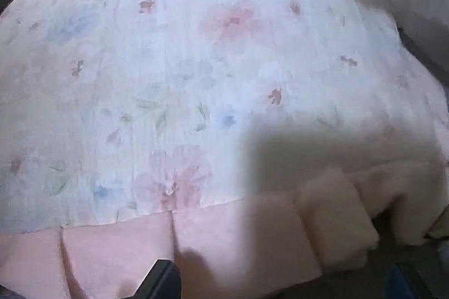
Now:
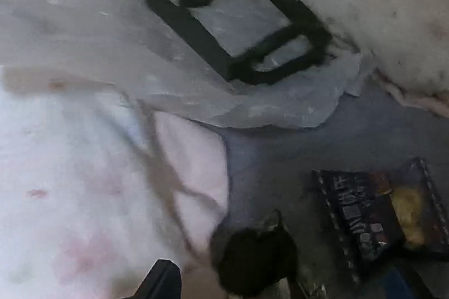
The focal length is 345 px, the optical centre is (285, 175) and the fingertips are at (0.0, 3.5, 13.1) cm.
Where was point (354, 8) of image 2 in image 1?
out of view
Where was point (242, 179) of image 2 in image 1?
out of view
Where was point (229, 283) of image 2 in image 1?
out of view
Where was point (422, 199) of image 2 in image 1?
out of view
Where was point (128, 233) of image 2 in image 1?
[417, 119]
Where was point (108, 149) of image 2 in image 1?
[393, 53]
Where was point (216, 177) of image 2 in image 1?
[443, 109]
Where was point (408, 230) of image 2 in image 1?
out of view
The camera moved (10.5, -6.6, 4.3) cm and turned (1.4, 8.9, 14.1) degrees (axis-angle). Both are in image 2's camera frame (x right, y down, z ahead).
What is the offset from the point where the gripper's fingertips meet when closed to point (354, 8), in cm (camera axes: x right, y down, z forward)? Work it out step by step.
Same point in image 1: out of view, so can't triangulate
Depth ≈ 28.7 cm
Right of the camera ≈ 6.3 cm
Down from the camera ≈ -15.5 cm
Offset = (right, down, depth) - fingertips = (6.3, -15.5, 28.7) - (0.0, 3.5, 13.1) = (6.3, -19.0, 15.6) cm
Between the fingers? no
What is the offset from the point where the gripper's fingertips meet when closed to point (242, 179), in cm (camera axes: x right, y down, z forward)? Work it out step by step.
Same point in image 1: out of view, so can't triangulate
Depth ≈ 21.6 cm
Right of the camera = (x - centre x) × depth / focal length = (242 - 285) × 21.6 / 345 = -2.7 cm
Down from the camera = (y - centre y) × depth / focal length = (179 - 175) × 21.6 / 345 = 0.3 cm
Offset = (right, down, depth) - fingertips = (-2.7, 0.3, 21.6) - (0.0, 3.5, 13.1) = (-2.7, -3.2, 8.5) cm
Between the fingers? no
